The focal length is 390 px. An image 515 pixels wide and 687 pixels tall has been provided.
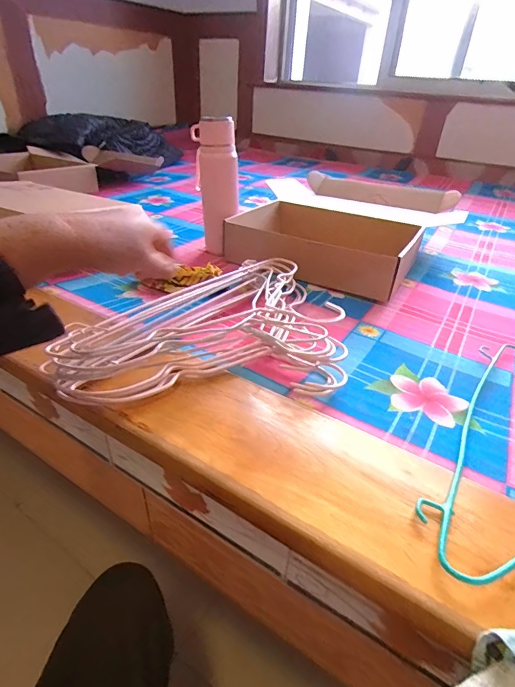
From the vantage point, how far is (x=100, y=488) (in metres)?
0.629

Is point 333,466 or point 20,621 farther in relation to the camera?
point 20,621

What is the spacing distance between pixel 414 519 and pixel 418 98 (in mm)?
1950

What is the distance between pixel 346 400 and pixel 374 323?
0.242 m

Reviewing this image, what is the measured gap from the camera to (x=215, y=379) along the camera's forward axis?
47.1 centimetres

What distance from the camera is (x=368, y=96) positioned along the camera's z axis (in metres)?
1.826

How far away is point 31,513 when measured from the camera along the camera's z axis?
1.089 m

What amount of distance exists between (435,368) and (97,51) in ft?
6.483

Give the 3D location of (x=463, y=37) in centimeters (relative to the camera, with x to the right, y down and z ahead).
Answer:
(89.0, -131.9, 167.6)

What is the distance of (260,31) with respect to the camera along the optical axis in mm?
1868

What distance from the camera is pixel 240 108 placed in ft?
7.016

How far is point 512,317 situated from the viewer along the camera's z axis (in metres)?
0.720

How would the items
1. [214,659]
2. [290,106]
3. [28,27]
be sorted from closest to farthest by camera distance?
[214,659] → [28,27] → [290,106]

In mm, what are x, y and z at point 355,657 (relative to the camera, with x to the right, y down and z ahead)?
(100, 319, 395)

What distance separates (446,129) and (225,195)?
1460 millimetres

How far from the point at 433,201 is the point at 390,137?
0.972 meters

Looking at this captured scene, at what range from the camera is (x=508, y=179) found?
1.626m

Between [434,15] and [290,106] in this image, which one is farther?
[290,106]

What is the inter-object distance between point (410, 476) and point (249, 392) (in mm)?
192

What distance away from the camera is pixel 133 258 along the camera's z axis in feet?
1.202

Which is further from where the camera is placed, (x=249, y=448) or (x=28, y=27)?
(x=28, y=27)

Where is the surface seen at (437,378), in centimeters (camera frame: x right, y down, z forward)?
(24.8, 4.9, 53.8)

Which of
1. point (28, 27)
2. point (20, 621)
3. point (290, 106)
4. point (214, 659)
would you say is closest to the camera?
point (214, 659)
